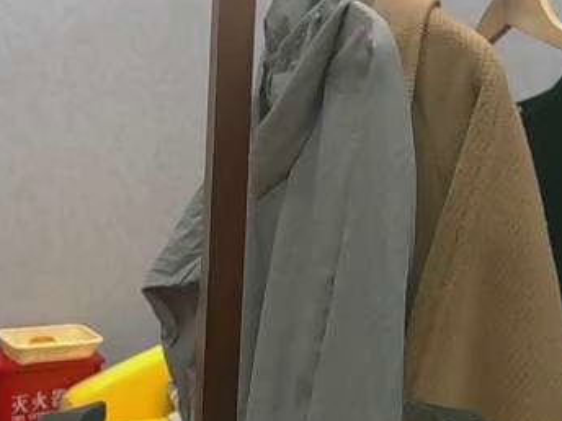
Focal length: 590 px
Q: The point at <183, 67> or the point at <64, 178>: which one is nearer the camera?
A: The point at <64, 178>
Q: How far is the point at <188, 177> from me, looking through this camera?
A: About 2.28 meters
Q: Which is more close to camera, the point at <348, 18> or the point at <69, 201>?
A: The point at <348, 18>
Q: The point at <381, 371> vs the point at <156, 59>, which is nearer the lens?
A: The point at <381, 371>
